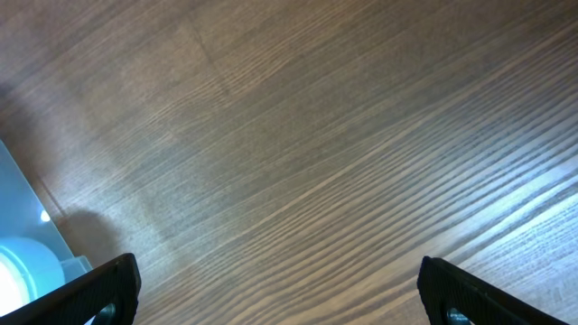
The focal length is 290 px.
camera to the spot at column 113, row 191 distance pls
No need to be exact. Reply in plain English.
I'd say 318 mm.
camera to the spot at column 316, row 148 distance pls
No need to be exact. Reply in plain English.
I'd say 299 mm.
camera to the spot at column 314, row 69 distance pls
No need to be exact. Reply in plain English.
I'd say 297 mm.
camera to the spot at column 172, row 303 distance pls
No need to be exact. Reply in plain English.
I'd say 316 mm.
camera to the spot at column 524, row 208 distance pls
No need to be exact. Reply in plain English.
I'd say 284 mm.
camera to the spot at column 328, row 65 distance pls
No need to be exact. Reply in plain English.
I'd say 296 mm.
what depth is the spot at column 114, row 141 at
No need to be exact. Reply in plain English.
Around 316 mm.
